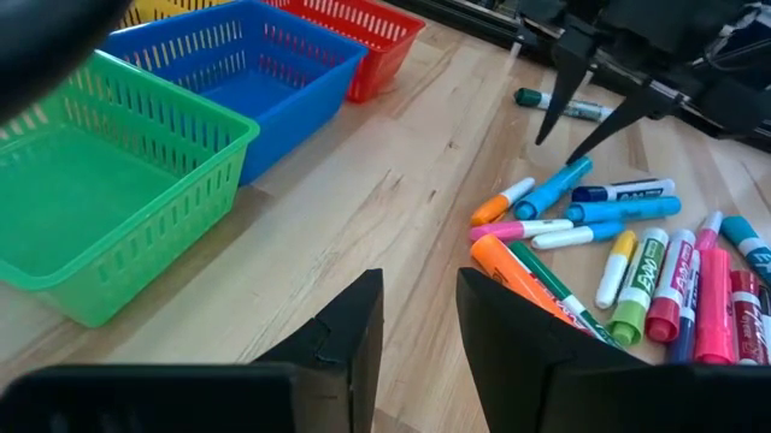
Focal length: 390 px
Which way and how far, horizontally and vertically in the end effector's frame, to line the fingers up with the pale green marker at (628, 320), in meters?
In the tool frame, pointing the fingers straight at the pale green marker at (628, 320) calls for a shift of 0.126 m right and 0.074 m down.
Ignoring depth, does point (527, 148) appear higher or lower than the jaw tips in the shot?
Point (527, 148) is higher in the shot.
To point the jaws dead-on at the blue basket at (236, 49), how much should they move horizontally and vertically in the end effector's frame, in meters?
The alignment correction needed for the blue basket at (236, 49) in gripper coordinates is 0.136 m left and 0.078 m up.
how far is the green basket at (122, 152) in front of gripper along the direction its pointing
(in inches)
Around 5.2 in to go.
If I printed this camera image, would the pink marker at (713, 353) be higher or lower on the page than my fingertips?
The pink marker at (713, 353) is lower in the camera image.
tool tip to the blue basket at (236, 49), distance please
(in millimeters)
Roughly 295 mm.
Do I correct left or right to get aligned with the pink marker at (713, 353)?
Confirmed: right.
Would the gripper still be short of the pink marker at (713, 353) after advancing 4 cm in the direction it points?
yes
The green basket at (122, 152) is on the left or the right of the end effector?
Left.
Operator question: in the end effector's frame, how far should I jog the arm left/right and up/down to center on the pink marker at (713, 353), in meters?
To line the gripper up with the pink marker at (713, 353) in its own frame, it should move 0.172 m right and 0.088 m down.
